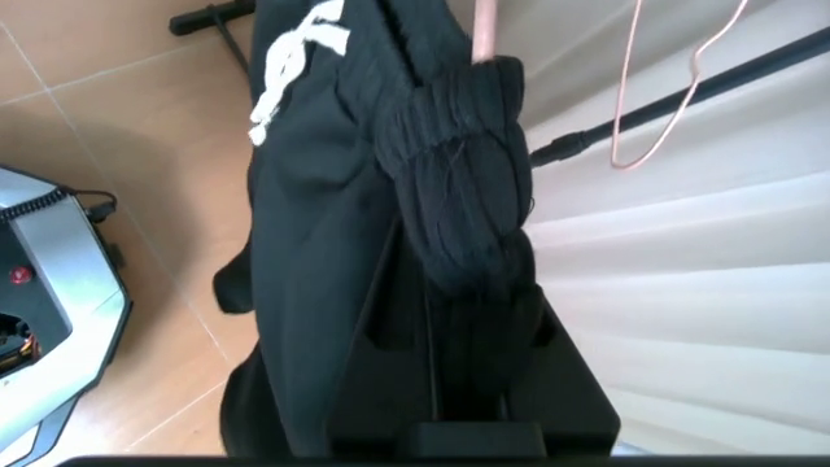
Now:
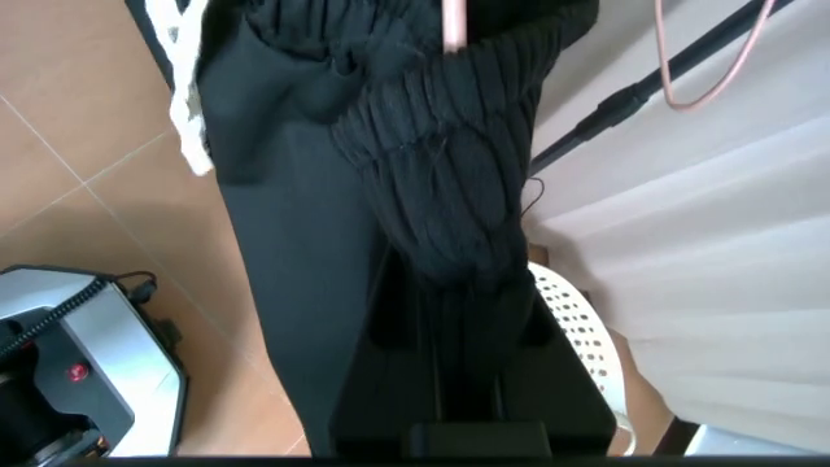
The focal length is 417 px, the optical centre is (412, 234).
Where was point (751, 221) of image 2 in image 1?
[645, 263]
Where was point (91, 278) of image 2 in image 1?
[52, 187]
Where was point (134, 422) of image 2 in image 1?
[70, 334]
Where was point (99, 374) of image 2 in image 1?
[43, 281]
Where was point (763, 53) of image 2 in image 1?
[678, 134]
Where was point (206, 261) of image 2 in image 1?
[163, 196]
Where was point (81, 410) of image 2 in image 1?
[16, 312]
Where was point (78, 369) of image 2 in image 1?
[22, 272]
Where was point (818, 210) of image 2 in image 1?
[691, 264]
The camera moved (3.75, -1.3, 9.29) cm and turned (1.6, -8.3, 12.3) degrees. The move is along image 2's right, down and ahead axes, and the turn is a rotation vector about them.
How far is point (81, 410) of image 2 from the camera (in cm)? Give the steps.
Same point in image 1: (16, 312)
Lens distortion: small
Without the rotation = (16, 312) rotated by (-1.6, 8.3, -12.3) degrees = (138, 383)
Parallax in x = 138 - 81 = 57 px
Pixels from centre = 138 - 412 = -274 px
Depth = (focal length * move right - pixels from centre * move ahead) / parallax = (417 * 3.75 - (-274) * 9.29) / 57 = (1563.75 - (-2545.46)) / 57 = 4109.21 / 57 = 72.1 cm
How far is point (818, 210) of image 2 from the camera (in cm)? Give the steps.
Same point in image 1: (691, 264)
Lens distortion: too large to triangulate
Depth ≈ 62.3 cm
